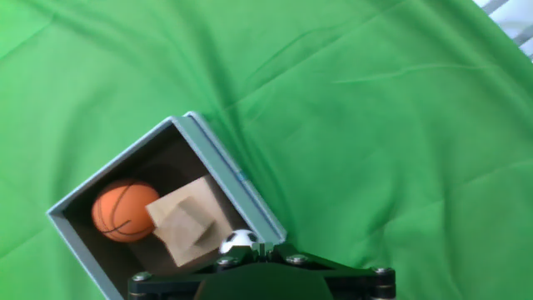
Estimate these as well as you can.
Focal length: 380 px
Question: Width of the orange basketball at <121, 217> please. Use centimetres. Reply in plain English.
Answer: Edge to edge, the orange basketball at <121, 217> spans 4.9 cm.

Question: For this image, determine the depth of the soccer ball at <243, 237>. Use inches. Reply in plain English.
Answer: From the viewpoint of this photo, the soccer ball at <243, 237> is 11.7 in away.

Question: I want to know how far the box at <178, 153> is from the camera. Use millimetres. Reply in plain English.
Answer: In this image, the depth of the box at <178, 153> is roughly 385 mm.

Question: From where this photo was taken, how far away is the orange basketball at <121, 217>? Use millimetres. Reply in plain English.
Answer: From the lens, the orange basketball at <121, 217> is about 333 mm away.

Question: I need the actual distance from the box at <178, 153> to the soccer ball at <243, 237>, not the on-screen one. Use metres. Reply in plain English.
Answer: The distance from the box at <178, 153> to the soccer ball at <243, 237> is 0.132 m.

